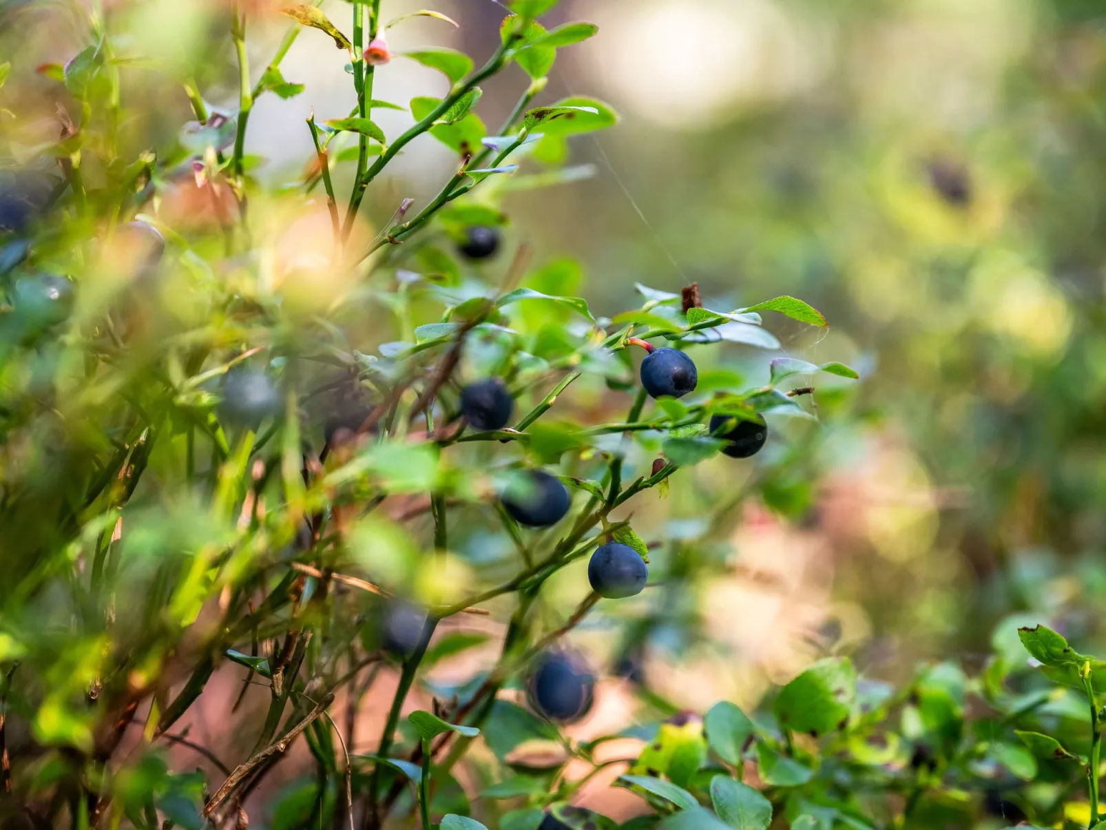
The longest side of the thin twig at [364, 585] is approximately 0.024 m.
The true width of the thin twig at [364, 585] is 0.001 m.
